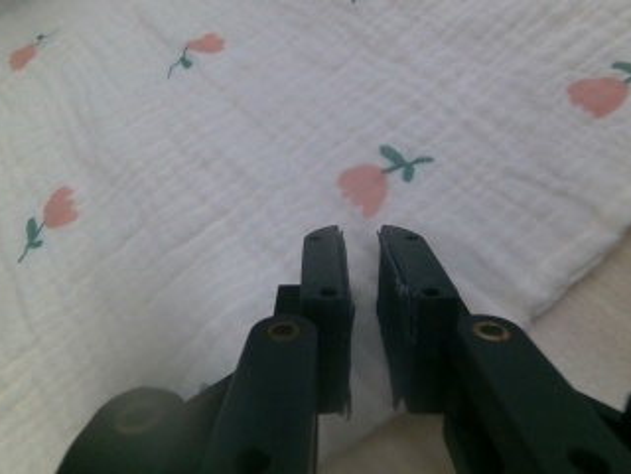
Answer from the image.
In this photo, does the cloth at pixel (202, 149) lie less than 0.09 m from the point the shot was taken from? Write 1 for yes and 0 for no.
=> 0
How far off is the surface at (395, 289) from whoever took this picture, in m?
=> 0.079 m
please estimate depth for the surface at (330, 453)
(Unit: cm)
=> 8.7 cm
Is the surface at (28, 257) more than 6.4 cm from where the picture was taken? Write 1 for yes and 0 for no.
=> 1
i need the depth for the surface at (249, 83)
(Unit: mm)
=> 163 mm
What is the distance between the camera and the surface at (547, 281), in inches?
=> 4.1 in
